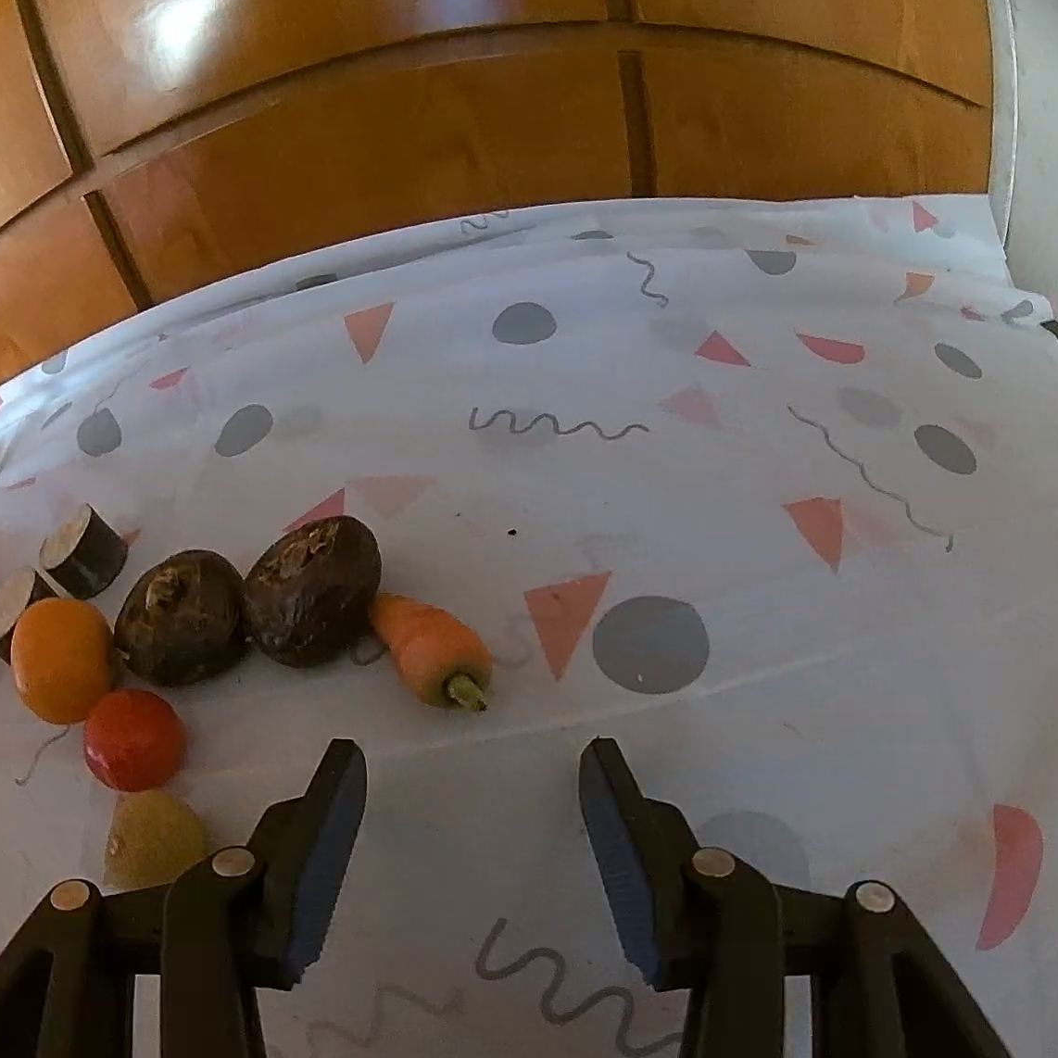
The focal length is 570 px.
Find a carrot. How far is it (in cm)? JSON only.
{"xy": [434, 649], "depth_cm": 13.0}
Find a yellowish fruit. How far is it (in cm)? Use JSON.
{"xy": [153, 839], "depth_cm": 10.7}
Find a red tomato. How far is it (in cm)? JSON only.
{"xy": [134, 739], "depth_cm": 12.5}
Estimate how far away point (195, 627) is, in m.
0.147
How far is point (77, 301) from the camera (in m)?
0.332
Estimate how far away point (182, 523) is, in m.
0.209
